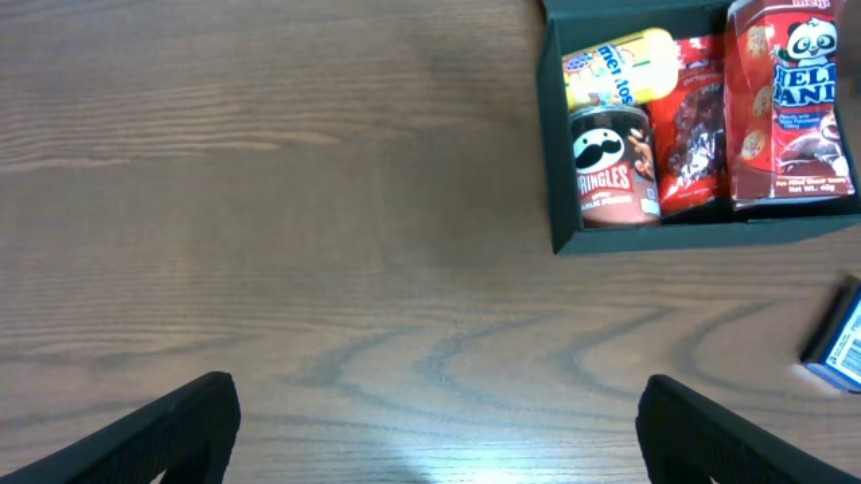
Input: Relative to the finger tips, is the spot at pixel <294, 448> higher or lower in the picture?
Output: In the picture, the spot at pixel <294, 448> appears lower than the finger tips.
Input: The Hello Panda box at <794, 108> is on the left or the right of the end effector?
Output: I'm going with right.
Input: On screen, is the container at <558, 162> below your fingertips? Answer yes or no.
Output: No.
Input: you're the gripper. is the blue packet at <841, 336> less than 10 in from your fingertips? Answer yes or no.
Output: no
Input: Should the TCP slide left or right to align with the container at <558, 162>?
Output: The container at <558, 162>? right.
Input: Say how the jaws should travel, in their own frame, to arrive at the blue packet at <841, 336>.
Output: In the end effector's own frame, reaching the blue packet at <841, 336> takes a move of 311 mm to the right, 137 mm down and 194 mm forward.
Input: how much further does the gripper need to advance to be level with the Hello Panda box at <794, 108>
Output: Estimated 228 mm.
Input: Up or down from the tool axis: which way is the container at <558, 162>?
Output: In gripper coordinates, the vertical direction toward the container at <558, 162> is down.
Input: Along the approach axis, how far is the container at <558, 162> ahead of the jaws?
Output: 276 mm or so.
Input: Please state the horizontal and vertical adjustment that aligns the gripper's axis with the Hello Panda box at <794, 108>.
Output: It's 241 mm to the right and 26 mm up in the gripper's frame.
